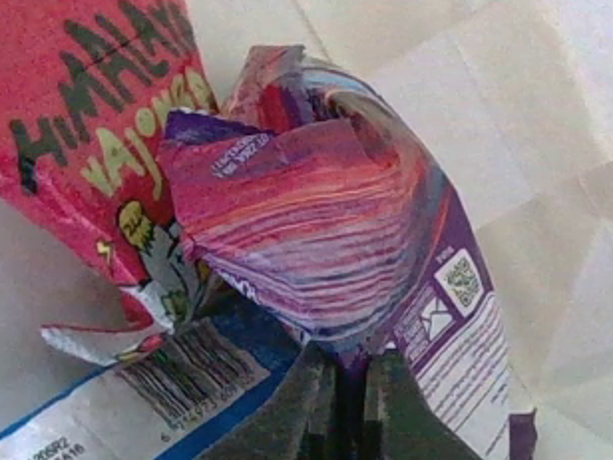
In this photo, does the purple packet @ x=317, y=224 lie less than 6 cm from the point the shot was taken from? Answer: no
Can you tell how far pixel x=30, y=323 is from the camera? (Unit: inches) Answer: 7.5 in
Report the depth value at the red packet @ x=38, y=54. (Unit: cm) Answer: 17.1 cm
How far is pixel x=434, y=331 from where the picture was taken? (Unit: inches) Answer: 5.9 in
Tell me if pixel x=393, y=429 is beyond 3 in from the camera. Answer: yes
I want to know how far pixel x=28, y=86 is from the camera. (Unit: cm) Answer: 16.6 cm
